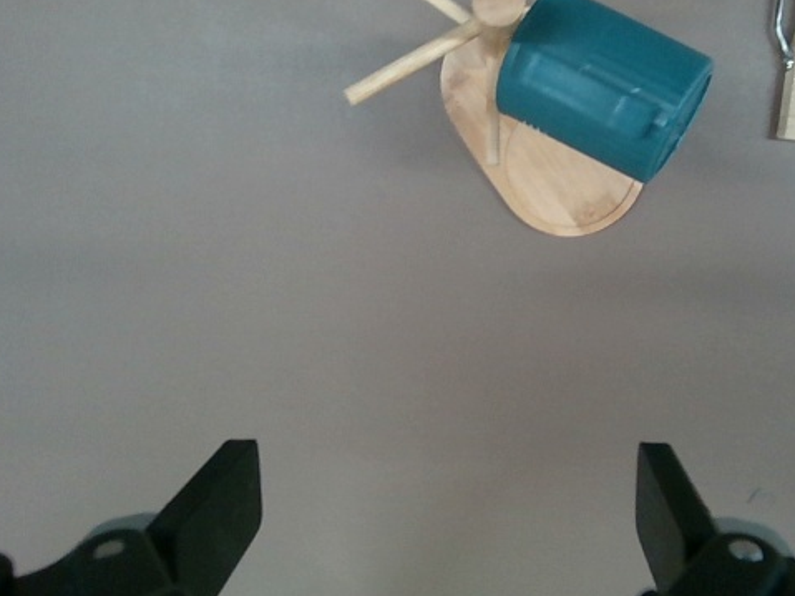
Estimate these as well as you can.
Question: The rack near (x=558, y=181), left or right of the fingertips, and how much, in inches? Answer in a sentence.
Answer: For the fingers to line up with the rack near (x=558, y=181), the hand should shift 2.9 inches to the right.

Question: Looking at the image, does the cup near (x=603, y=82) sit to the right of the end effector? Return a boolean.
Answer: True

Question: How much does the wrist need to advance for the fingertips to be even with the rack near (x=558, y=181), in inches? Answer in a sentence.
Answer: Moving straight along its axis, the tool tip reaches the level of the rack near (x=558, y=181) after 16.8 inches.

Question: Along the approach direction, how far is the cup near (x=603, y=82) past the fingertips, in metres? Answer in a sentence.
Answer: Looking down the gripper's axis, the fingertips are behind the cup near (x=603, y=82) by 0.170 metres.

